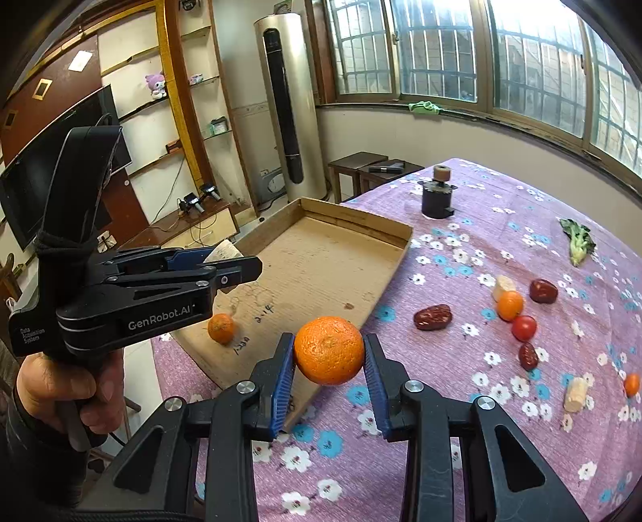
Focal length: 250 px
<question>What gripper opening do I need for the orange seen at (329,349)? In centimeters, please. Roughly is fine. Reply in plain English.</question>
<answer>The span of the orange seen at (329,349) from edge to edge is 3 cm.</answer>
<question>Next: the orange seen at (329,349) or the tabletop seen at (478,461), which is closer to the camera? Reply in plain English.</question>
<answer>Weighing the orange seen at (329,349) against the tabletop seen at (478,461) for camera distance, the nearer is the tabletop.</answer>
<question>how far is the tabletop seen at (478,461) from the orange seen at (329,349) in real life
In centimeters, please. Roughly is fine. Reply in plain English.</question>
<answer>The straight-line distance between the orange seen at (329,349) and the tabletop seen at (478,461) is 8 cm.</answer>
